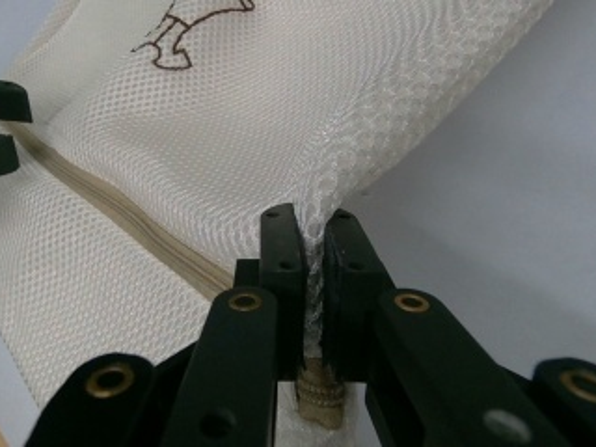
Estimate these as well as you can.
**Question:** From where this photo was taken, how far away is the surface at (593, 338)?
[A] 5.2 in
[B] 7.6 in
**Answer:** A

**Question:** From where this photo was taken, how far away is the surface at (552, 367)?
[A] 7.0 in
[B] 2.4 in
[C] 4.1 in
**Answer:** B

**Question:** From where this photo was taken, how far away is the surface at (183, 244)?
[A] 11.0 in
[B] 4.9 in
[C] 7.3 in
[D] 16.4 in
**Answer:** C

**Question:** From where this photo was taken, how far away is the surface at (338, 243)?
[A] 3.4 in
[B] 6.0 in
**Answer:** A

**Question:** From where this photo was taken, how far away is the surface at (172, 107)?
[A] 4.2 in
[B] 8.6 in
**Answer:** B

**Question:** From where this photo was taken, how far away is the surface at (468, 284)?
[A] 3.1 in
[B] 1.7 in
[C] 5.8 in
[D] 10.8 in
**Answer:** C

